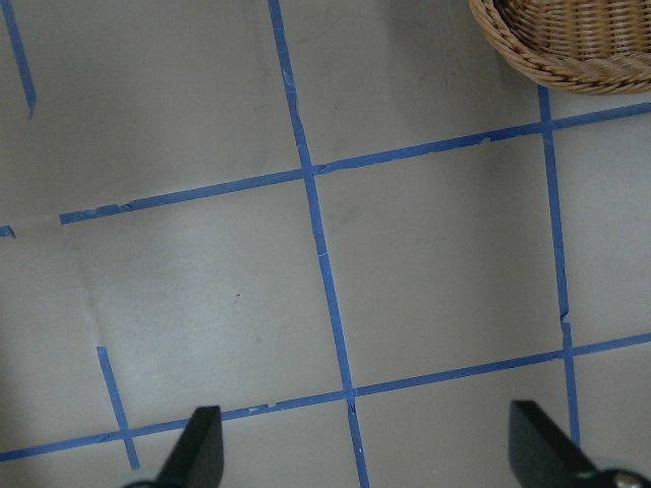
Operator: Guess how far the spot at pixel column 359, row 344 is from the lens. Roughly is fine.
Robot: Approx. 49 cm.
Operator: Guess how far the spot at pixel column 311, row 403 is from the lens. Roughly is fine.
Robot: Approx. 51 cm.
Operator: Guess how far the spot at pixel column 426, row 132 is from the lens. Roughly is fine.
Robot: Approx. 46 cm.
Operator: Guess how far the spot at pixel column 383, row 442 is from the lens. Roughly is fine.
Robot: Approx. 52 cm.
